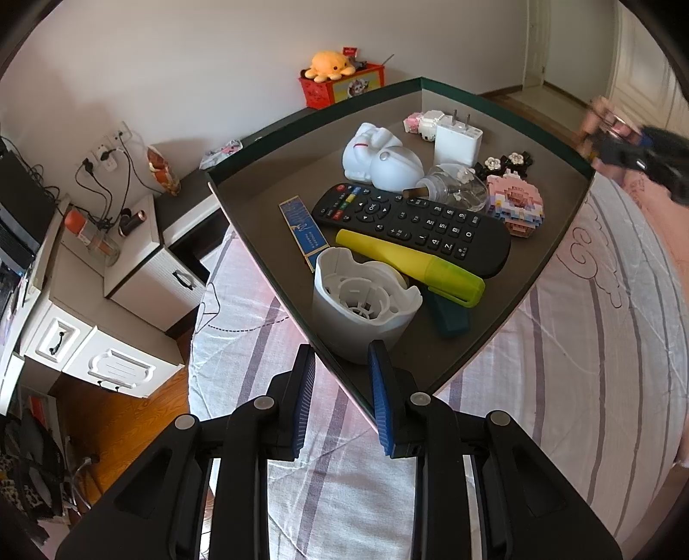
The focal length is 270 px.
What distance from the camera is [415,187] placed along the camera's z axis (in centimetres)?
17.9

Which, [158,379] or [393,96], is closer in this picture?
[393,96]

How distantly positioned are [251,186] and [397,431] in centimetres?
23.1

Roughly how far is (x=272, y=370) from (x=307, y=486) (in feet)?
0.257

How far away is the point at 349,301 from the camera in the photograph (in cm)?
13.0

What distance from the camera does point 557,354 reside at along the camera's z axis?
5.14 inches

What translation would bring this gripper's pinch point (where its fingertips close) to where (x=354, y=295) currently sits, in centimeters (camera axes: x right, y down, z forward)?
(0.8, -2.9, -0.1)

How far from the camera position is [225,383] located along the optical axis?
0.527ft

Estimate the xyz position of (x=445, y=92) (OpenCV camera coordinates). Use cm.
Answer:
(12.7, -22.5, 23.5)

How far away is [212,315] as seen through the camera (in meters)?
0.191

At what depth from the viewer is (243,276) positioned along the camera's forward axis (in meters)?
0.203

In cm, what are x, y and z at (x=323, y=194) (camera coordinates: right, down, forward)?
(-1.3, -7.9, 22.7)

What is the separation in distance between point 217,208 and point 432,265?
0.808 meters

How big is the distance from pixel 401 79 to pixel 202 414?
1.720 metres

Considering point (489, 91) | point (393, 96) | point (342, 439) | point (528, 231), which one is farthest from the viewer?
point (489, 91)

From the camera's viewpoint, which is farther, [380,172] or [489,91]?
[489,91]

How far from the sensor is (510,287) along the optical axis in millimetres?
156

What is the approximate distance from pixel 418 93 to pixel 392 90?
0.148ft

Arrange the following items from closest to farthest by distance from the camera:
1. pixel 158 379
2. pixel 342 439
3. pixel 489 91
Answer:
pixel 342 439, pixel 158 379, pixel 489 91

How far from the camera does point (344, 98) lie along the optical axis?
0.911 metres

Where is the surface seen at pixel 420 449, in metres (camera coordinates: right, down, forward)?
(0.023, 0.047, 0.062)

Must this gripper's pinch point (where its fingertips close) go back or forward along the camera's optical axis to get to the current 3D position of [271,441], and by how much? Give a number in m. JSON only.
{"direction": "back", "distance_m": 0.066}

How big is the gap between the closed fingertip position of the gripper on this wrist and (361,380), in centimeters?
2.4

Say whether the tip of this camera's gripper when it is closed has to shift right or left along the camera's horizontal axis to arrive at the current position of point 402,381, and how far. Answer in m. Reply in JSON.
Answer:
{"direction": "right", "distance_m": 0.023}

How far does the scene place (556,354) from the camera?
5.14 inches

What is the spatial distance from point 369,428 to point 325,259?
0.098m

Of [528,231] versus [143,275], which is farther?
[143,275]
